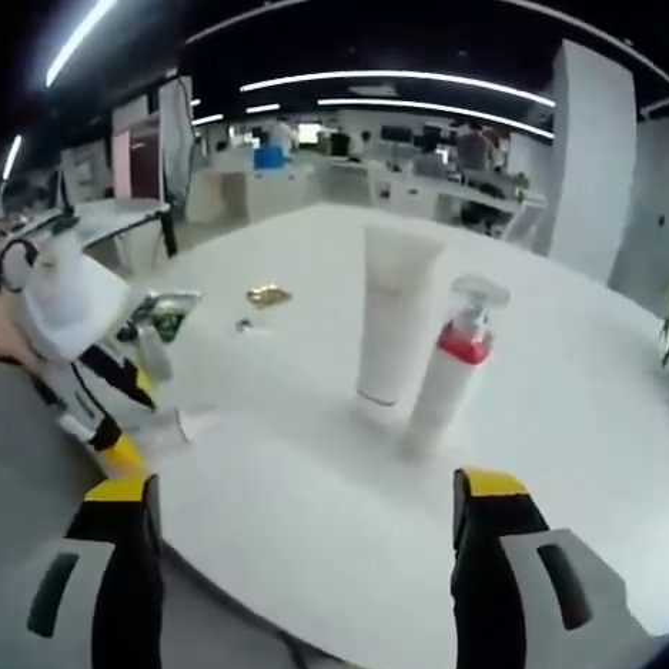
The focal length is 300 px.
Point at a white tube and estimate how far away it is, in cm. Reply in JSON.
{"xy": [401, 260], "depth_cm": 20.2}
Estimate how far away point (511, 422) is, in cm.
28.5
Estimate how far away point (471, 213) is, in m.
2.67
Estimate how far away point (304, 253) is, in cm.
69.2
